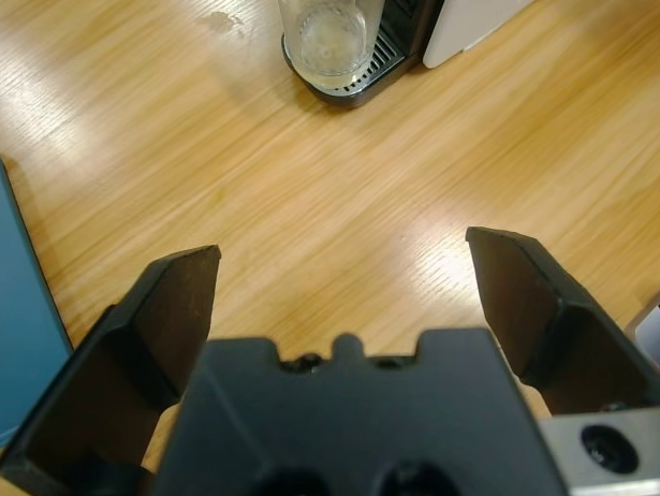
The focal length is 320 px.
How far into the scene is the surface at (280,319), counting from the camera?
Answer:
The surface at (280,319) sits about 24.6 centimetres away.
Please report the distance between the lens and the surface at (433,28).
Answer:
That's 24.3 centimetres.
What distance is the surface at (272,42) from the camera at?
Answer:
Close to 28.9 centimetres.
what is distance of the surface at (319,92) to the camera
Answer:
I'd estimate 25.5 centimetres.
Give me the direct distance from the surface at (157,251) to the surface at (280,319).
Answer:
Roughly 11.0 centimetres.
